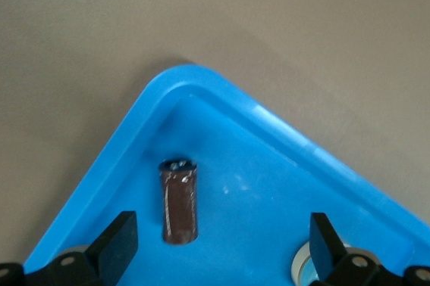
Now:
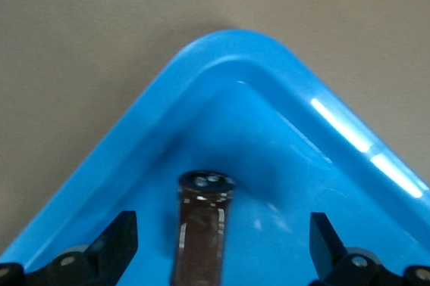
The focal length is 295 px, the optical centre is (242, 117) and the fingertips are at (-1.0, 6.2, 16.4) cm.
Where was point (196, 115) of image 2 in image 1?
[165, 121]
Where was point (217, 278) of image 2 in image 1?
[194, 229]
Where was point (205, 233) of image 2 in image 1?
[182, 200]
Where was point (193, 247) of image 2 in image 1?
[175, 209]
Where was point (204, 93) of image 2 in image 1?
[169, 106]
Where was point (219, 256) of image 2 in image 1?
[194, 214]
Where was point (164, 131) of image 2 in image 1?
[144, 136]
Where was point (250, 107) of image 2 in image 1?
[202, 112]
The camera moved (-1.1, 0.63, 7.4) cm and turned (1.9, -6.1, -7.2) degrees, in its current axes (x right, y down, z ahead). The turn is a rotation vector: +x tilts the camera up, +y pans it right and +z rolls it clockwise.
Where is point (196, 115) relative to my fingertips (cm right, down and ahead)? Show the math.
In image 1: (165, 121)
Lens distortion: small
Without the rotation = (165, 121) rotated by (-1.9, 6.1, 7.2) degrees = (197, 123)
Parallax in y = 123 - 115 = 8 px, too small to triangulate
Depth by eye ≈ 16.0 cm
Right of the camera = (x - centre x) · depth / focal length = (196 - 242) · 16.0 / 295 = -2.5 cm
Down from the camera = (y - centre y) · depth / focal length = (115 - 117) · 16.0 / 295 = -0.1 cm
Offset = (right, down, depth) - fingertips = (-2.5, -0.1, 16.0) - (-1.0, 6.2, 16.4) = (-1.5, -6.3, -0.4) cm
Would the fingertips close on that exact spot? no
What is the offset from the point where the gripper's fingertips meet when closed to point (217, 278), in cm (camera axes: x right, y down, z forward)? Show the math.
In image 1: (194, 229)
Lens distortion: small
Without the rotation = (194, 229) rotated by (-1.9, 6.1, 7.2) degrees = (211, 234)
Parallax in y = 234 - 278 = -44 px
Pixels from centre = 234 - 117 = 117 px
Depth = (focal length · move down - pixels from centre · move ahead) / parallax = (295 · 0.63 - 117 · 7.4) / (-44) = (185.85 - 865.8) / (-44) = -679.95 / (-44) = 15.5 cm
Right of the camera = (x - centre x) · depth / focal length = (217 - 242) · 15.5 / 295 = -1.3 cm
Down from the camera = (y - centre y) · depth / focal length = (278 - 117) · 15.5 / 295 = 8.5 cm
Offset = (right, down, depth) - fingertips = (-1.3, 8.5, 15.5) - (-1.0, 6.2, 16.4) = (-0.3, 2.3, -0.9) cm
Would the fingertips close on that exact spot? no
